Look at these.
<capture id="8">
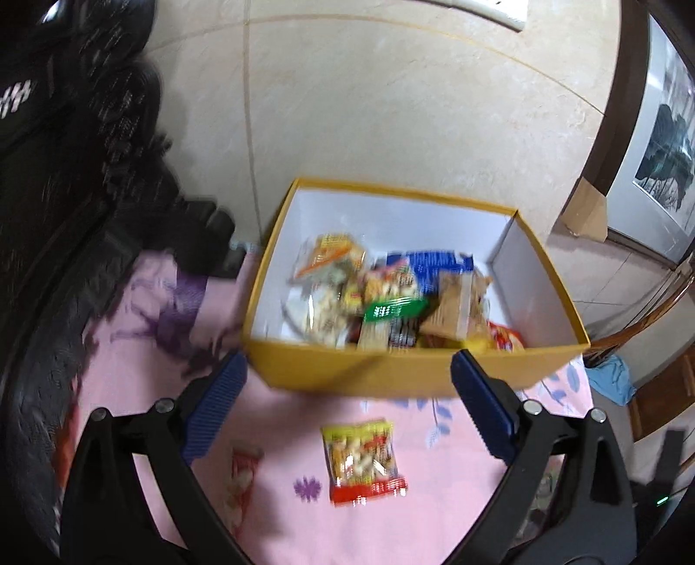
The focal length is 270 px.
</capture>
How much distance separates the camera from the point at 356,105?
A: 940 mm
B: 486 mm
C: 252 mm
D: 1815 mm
C
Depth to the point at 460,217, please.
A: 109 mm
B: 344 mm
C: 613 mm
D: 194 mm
B
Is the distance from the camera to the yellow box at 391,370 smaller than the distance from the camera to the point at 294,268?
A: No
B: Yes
B
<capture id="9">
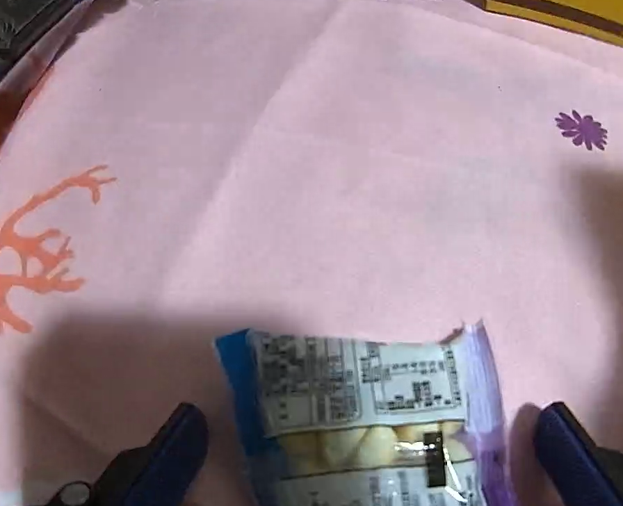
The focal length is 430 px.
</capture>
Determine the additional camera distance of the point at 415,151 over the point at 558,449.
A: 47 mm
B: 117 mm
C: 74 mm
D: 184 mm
C
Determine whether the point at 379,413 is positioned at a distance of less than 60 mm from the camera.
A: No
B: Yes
A
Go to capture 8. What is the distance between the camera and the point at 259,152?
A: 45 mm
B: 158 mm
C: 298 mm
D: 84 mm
C
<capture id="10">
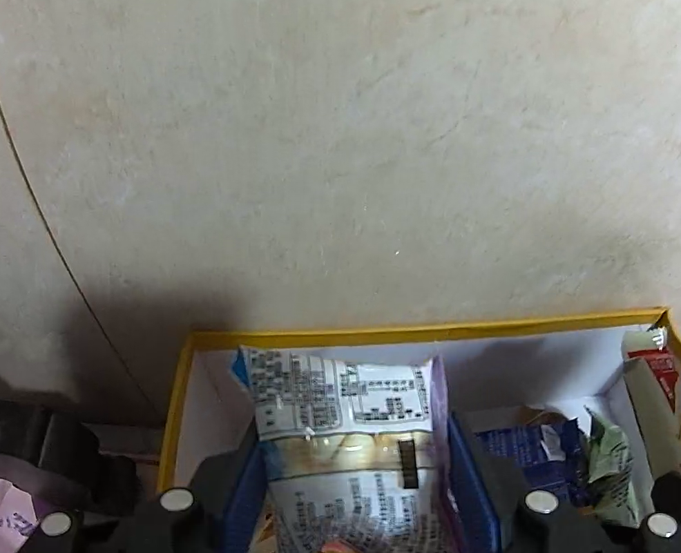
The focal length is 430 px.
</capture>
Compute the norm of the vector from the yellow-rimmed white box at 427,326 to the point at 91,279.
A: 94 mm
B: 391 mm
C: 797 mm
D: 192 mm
D
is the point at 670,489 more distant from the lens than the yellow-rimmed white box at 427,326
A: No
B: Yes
A
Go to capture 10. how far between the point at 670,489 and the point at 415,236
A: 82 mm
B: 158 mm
B
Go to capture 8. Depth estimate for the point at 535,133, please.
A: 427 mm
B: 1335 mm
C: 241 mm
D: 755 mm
C
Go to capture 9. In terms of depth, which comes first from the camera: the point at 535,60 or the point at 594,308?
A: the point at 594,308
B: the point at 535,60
A
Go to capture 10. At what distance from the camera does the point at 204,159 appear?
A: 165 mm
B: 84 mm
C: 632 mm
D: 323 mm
A
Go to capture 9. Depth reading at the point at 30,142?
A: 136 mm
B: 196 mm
B
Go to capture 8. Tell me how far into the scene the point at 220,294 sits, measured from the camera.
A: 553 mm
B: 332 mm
B
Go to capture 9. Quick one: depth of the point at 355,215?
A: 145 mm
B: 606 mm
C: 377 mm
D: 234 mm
A
